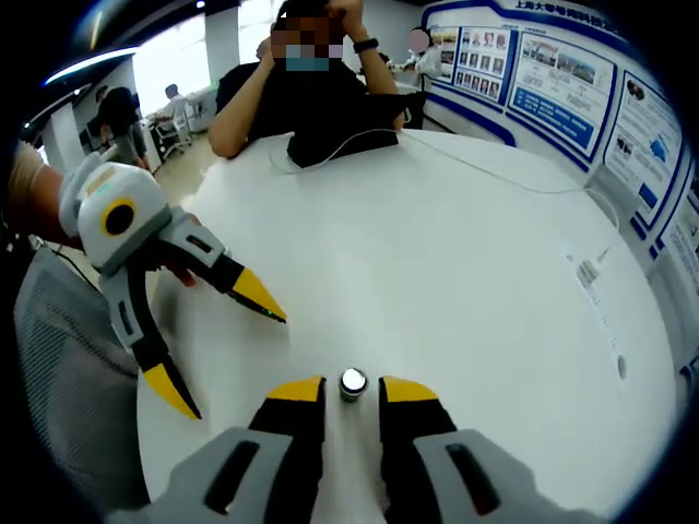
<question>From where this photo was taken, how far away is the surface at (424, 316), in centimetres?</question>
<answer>I'd estimate 19.4 centimetres.</answer>
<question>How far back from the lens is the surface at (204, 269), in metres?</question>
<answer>It's roughly 0.137 metres from the lens.</answer>
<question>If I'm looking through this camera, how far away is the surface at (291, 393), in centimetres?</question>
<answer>Estimated at 7.9 centimetres.</answer>
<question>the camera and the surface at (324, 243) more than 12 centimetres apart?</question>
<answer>yep</answer>
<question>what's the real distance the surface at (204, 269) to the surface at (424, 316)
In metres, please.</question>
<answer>Close to 0.181 metres.</answer>
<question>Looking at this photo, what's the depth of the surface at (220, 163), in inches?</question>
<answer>Depth: 15.4 inches.</answer>
